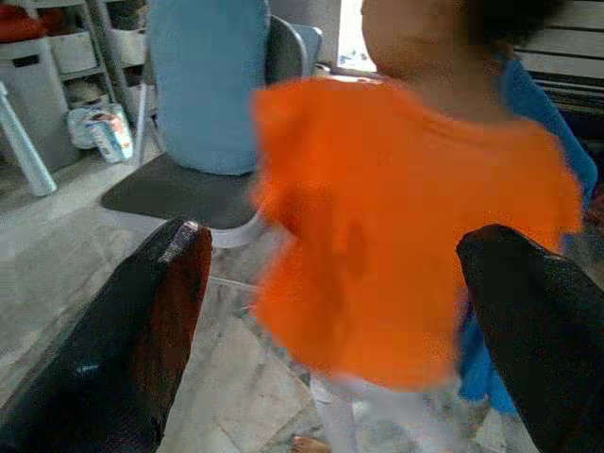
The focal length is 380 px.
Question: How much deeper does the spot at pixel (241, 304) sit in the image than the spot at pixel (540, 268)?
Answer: 42.5 in.

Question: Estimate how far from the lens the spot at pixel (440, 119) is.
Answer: 13.8 in.

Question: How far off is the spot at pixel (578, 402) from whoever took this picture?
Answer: 2.5 in.

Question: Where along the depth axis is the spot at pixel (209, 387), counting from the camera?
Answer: 37.0 in.

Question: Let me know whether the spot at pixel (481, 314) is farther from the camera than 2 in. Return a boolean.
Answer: True

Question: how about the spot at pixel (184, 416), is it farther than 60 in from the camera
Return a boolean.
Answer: False

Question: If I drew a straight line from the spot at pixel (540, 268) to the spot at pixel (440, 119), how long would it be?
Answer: 12.0 in.

